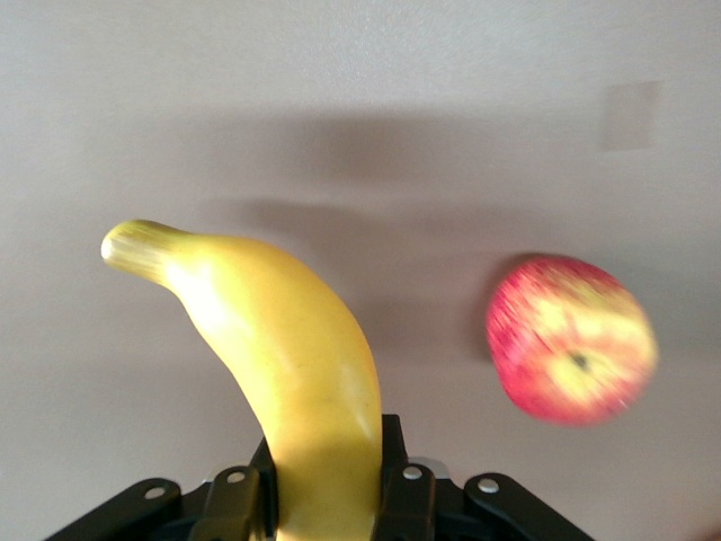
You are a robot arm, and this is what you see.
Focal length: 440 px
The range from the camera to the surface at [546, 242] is 229 mm.
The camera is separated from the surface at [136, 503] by 104 mm.
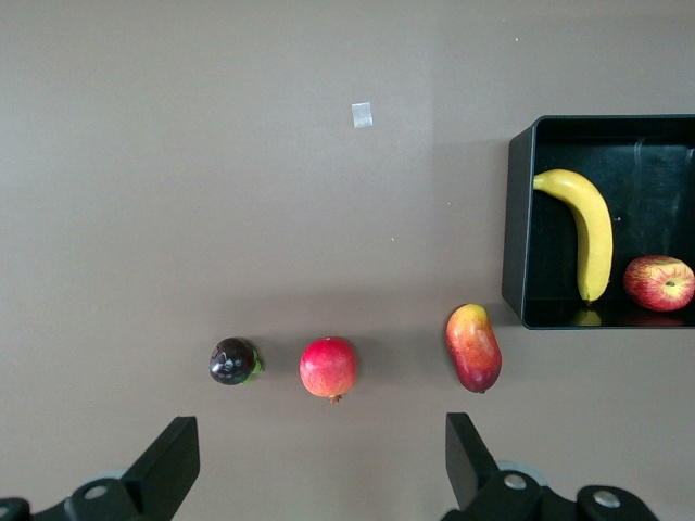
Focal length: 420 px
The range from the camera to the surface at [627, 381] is 603 mm.
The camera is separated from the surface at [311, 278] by 584 mm.
